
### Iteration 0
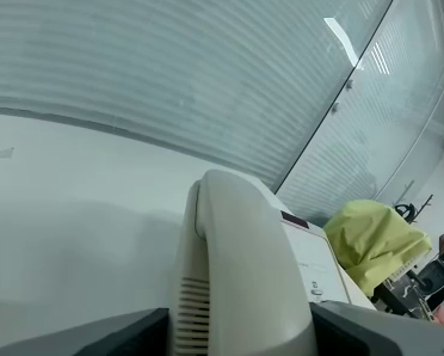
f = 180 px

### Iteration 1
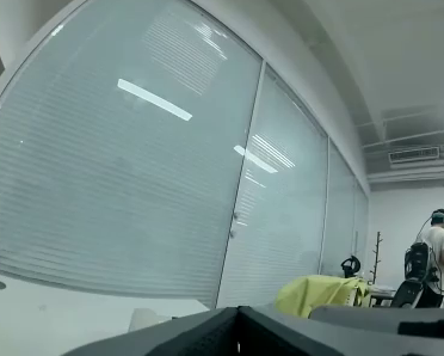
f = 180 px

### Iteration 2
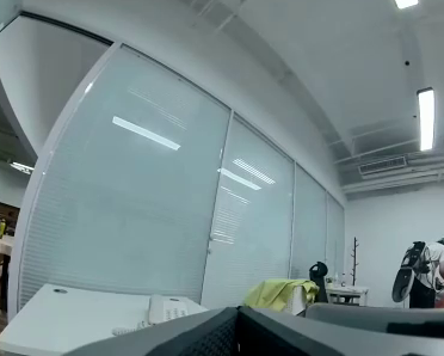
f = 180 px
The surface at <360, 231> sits 2.964 m from the camera.
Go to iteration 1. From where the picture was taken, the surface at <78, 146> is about 0.542 m away.
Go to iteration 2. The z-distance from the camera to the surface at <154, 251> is 0.973 m.
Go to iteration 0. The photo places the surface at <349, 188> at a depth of 0.870 m.
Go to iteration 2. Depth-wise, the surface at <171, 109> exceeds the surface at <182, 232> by 0.203 m.
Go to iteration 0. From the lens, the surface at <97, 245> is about 0.133 m away.
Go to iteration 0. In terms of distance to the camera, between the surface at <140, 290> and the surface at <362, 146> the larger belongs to the surface at <362, 146>.
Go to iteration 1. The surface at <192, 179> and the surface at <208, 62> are 0.675 m apart.
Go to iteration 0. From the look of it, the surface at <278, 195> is 0.654 m from the camera.
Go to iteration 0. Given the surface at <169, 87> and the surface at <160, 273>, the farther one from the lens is the surface at <169, 87>.
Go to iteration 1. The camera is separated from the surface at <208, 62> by 0.956 m.
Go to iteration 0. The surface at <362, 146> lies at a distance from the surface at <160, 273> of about 0.941 m.
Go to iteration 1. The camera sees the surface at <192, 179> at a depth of 0.779 m.
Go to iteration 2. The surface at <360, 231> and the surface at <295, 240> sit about 2.252 m from each other.
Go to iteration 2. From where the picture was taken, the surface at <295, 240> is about 1.877 m away.
